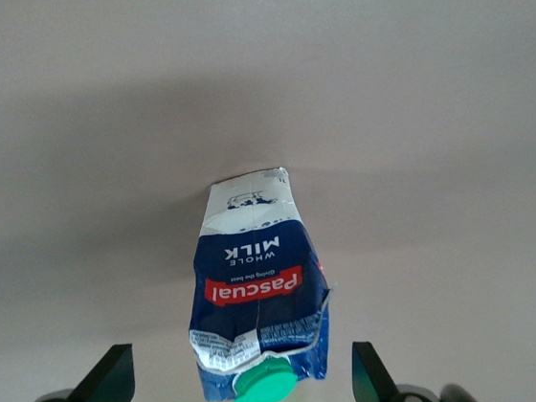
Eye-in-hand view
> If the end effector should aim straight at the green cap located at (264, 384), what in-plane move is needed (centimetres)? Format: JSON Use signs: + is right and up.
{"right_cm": 1.0, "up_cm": -2.6}
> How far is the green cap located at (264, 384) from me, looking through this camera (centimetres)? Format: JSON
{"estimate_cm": 18.1}
